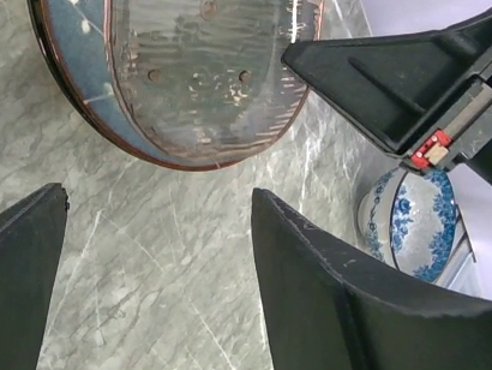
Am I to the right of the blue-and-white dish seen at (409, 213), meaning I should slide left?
nope
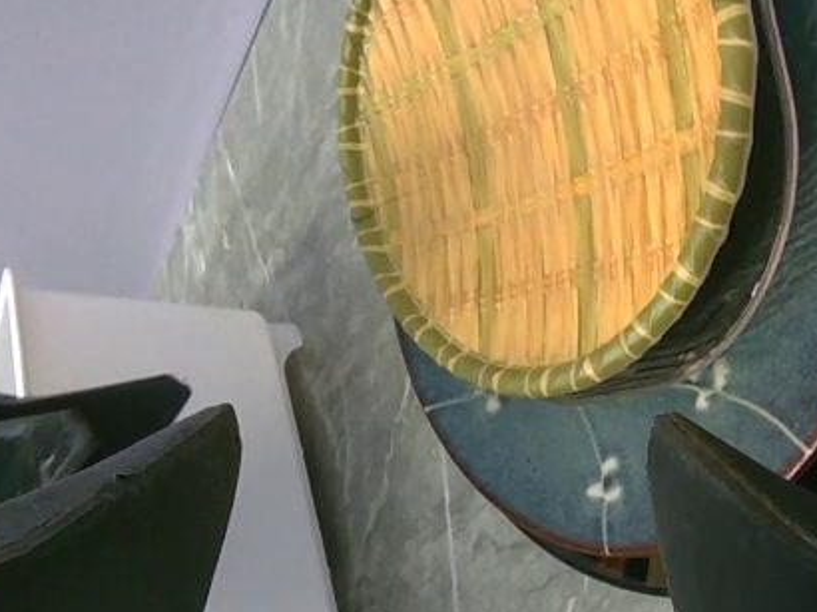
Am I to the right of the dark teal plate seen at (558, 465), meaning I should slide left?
nope
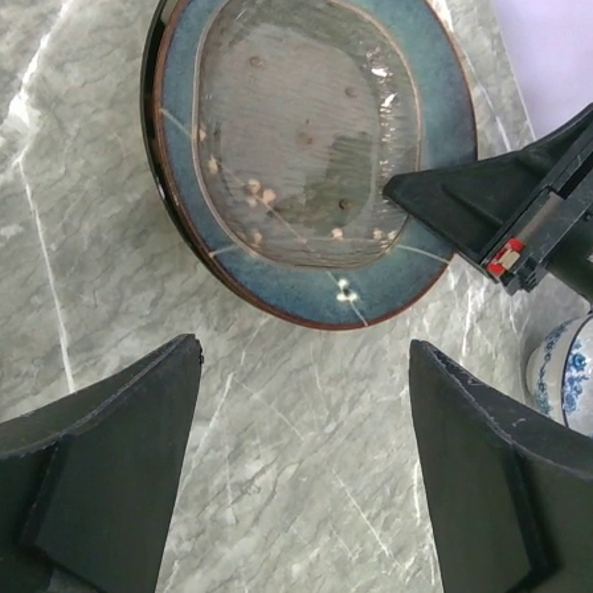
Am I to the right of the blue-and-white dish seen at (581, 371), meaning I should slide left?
nope
